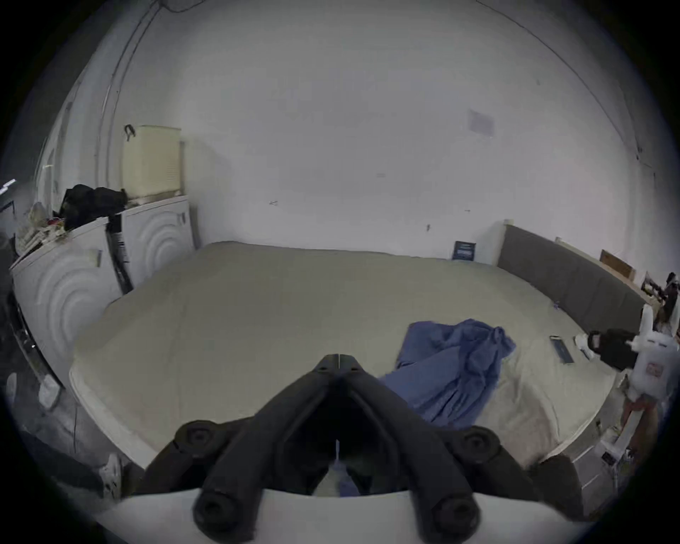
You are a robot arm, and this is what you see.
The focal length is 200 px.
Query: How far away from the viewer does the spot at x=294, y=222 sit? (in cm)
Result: 119.2 cm
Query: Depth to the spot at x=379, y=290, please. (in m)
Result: 0.742 m
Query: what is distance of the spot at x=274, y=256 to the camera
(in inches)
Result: 39.3 in
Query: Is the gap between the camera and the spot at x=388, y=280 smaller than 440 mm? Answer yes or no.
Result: no
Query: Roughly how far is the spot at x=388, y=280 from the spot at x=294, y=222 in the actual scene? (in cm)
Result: 69.5 cm
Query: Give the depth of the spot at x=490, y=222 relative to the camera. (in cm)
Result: 111.0 cm
